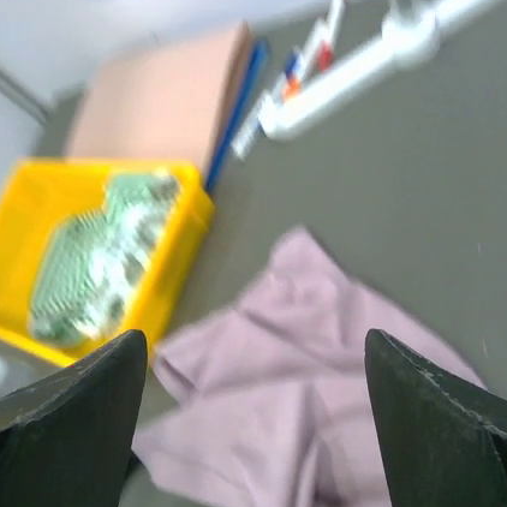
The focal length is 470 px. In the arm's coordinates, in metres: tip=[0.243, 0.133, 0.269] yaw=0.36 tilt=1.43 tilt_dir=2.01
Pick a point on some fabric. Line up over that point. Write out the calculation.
Fabric: pixel (270, 442)
Going straight down, the gripper lands at: (424, 462)
Error right in the picture: about -0.098 m
Error up in the picture: about 0.013 m
Picture right, in the arm's axes = (cos(yaw), sin(yaw)) = (cos(0.36), sin(0.36)) = (0.936, 0.352)
Picture up, in the arm's axes = (-sin(yaw), cos(yaw)) = (-0.352, 0.936)
Move = error right * picture right + error up * picture up = -0.098 * (0.936, 0.352) + 0.013 * (-0.352, 0.936) = (-0.096, -0.022) m
Goal = tip + move = (0.243, 0.133) + (-0.096, -0.022) = (0.147, 0.111) m
Distance to move = sqrt((-0.096)^2 + (-0.022)^2) = 0.098 m
Already lined up (within 0.02 m)? 0.098 >= 0.02, so no
